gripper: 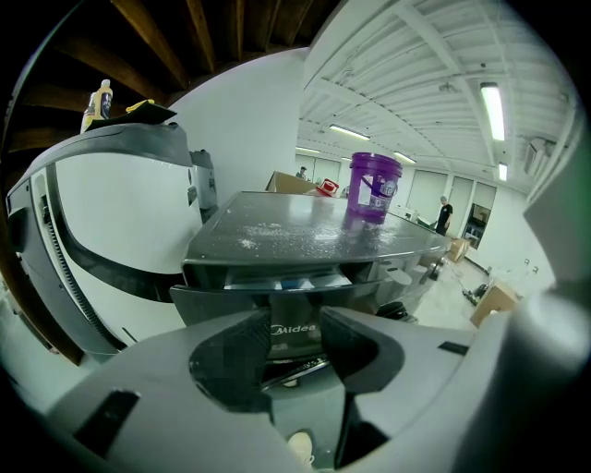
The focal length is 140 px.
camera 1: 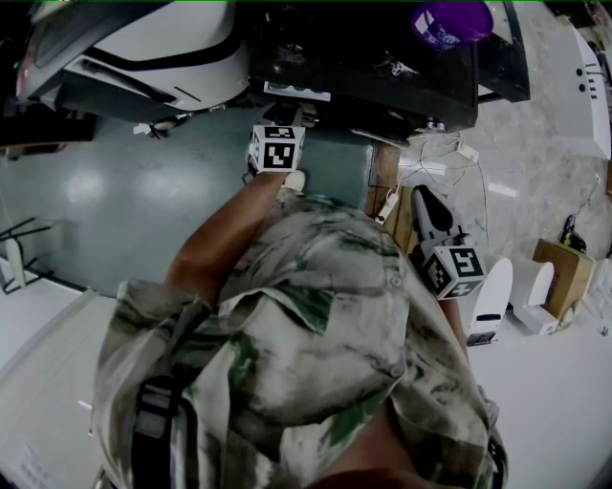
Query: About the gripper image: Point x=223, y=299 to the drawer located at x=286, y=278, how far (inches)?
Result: 3 inches
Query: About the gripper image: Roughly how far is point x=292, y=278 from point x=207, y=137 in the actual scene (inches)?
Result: 63 inches
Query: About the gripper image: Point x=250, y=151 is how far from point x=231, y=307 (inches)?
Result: 61 inches
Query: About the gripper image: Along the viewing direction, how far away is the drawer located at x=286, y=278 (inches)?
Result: 6 inches
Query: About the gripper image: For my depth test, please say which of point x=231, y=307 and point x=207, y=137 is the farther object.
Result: Point x=207, y=137
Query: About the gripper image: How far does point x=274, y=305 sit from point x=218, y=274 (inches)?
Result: 3 inches
